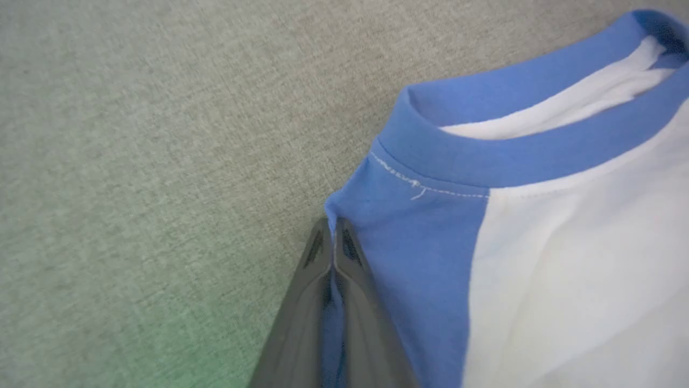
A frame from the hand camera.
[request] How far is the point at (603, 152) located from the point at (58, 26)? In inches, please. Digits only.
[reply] 10.0
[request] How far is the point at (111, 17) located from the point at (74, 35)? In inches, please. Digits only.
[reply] 0.7
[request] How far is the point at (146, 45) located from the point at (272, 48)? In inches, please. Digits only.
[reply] 2.2
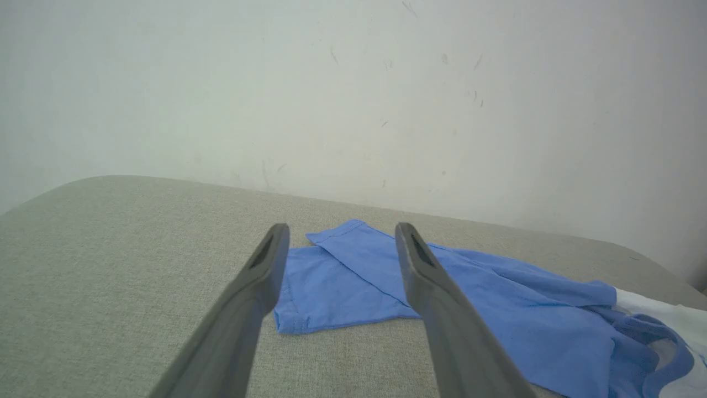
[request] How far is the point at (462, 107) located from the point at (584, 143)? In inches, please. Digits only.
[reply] 11.8
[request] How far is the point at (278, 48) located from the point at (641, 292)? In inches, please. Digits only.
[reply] 26.6
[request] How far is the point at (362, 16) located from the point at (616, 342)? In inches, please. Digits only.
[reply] 21.3
